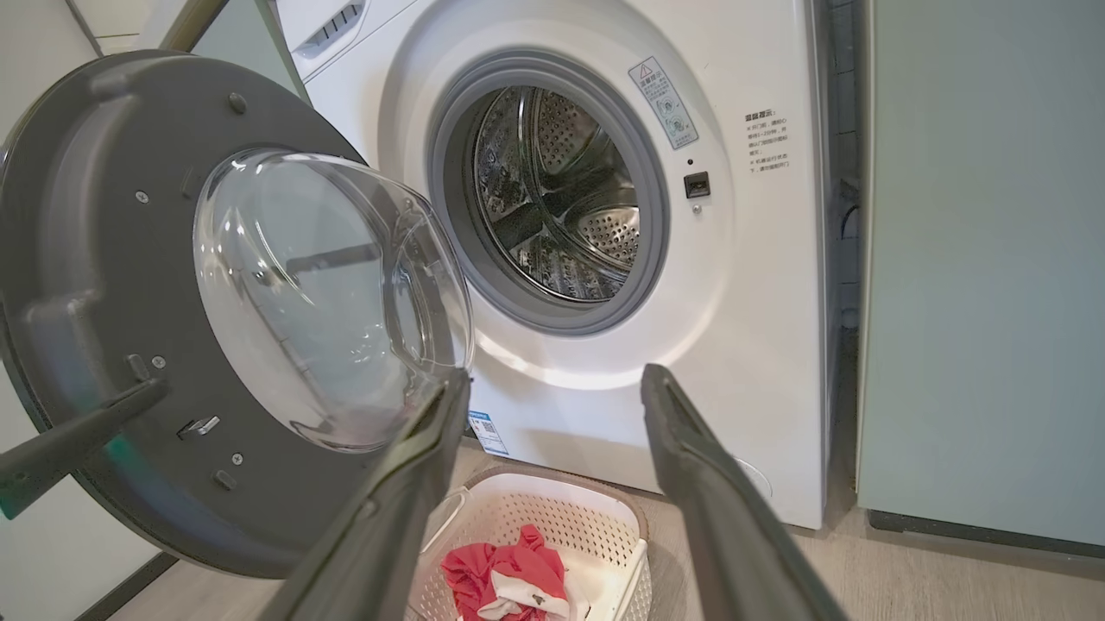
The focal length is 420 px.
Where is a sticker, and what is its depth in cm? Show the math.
Pixel: (664, 103)
Endpoints: (641, 63), (689, 144)
Span in the image = √((689 - 641)² + (144 - 63)²) = 94 px
Physical span ≈ 8.3 cm
Distance from the camera = focal length · physical span / span in the image = 420 · 8.3 / 94 = 37.1 cm
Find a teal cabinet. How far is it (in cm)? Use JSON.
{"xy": [984, 260], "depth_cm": 31.3}
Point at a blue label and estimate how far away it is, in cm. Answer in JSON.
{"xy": [488, 431], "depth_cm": 81.8}
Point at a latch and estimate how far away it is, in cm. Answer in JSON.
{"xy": [199, 425], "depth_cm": 21.9}
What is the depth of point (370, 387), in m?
0.302
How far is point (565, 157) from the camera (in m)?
0.763
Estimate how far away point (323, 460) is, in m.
0.268
